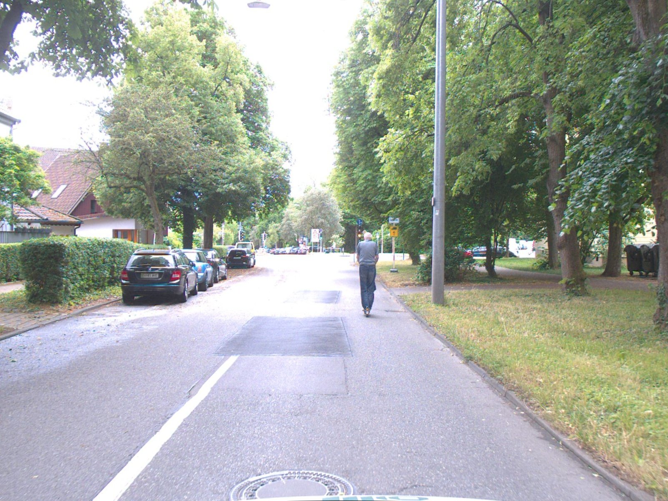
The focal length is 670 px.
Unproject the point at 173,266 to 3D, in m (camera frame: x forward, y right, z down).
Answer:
(18.55, -4.41, 0.42)

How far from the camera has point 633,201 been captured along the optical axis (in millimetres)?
10369

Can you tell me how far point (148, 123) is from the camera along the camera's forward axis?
2952 cm

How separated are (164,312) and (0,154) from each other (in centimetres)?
1626

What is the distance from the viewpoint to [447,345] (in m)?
10.9

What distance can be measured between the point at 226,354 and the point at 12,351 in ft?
11.2

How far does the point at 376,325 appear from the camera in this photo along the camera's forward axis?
1369 cm

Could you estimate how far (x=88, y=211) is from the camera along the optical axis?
54.7 meters

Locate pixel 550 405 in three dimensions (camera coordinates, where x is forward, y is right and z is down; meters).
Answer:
(6.33, 2.04, 1.39)

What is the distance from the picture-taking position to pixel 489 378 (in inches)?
319

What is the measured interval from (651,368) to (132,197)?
3397 centimetres

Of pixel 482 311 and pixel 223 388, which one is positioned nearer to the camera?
pixel 223 388

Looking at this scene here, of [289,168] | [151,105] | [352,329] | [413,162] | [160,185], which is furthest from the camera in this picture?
[289,168]

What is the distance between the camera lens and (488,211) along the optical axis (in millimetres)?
27395

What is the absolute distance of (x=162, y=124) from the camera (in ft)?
98.6

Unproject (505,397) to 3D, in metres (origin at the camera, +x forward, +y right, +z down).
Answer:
(7.15, 1.82, 1.49)

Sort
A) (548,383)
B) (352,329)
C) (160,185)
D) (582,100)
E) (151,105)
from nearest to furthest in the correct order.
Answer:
1. (548,383)
2. (352,329)
3. (582,100)
4. (151,105)
5. (160,185)

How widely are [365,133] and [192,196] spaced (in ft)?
41.3

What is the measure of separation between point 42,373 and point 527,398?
19.1 ft

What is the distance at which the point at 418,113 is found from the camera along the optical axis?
73.0ft

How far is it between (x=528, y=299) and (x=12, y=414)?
49.3ft

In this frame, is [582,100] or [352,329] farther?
[582,100]
